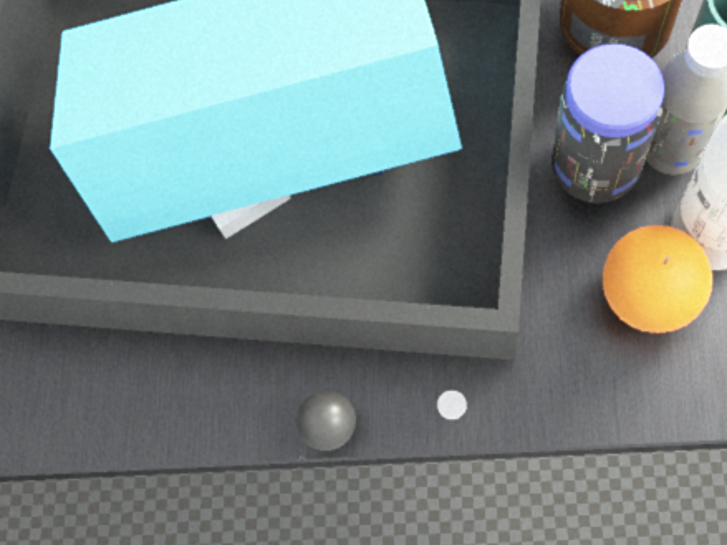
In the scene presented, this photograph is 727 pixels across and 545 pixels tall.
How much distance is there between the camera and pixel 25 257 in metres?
0.78

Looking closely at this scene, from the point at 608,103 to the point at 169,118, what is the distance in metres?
0.27

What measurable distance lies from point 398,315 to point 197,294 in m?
0.13

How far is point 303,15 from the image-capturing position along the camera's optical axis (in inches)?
26.80

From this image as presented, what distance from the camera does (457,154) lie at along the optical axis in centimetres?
76.5

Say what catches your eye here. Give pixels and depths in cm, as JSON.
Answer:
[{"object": "ball", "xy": [325, 419], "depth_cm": 67.6}, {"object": "coin", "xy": [451, 405], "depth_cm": 70.8}, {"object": "bottle", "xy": [693, 100], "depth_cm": 64.5}]

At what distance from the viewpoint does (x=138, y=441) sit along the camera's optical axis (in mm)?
726

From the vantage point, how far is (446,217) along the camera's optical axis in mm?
751

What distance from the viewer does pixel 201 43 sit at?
2.254 feet

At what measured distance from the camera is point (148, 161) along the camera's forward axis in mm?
672

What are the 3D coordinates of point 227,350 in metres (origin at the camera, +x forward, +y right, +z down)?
(0.740, -0.095, 0.055)

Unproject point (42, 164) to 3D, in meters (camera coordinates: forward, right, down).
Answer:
(0.799, -0.242, -0.082)

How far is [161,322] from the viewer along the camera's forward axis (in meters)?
0.72
